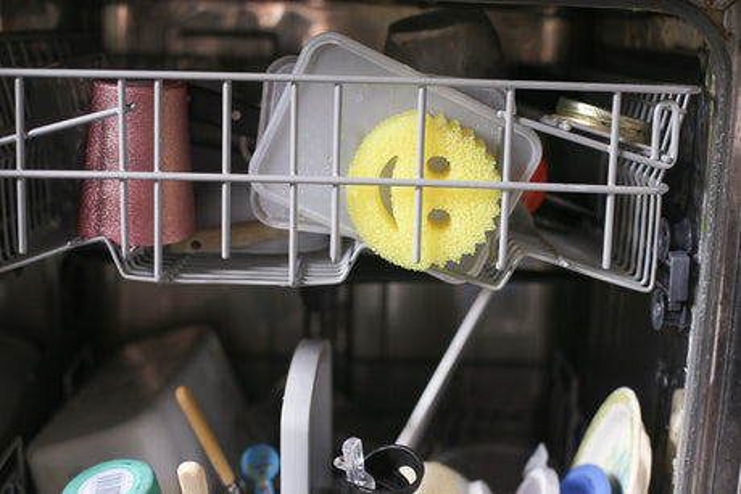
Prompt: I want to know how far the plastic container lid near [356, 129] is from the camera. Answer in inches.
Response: 33.1 inches

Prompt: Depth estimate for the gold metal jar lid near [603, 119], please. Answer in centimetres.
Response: 81.8 centimetres

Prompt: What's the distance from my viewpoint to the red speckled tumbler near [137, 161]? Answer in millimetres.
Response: 843 millimetres

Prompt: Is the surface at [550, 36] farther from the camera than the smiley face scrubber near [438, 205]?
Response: Yes

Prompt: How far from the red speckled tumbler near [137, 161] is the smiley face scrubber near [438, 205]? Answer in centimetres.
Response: 21.9 centimetres

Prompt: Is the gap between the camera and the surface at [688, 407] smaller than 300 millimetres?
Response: No

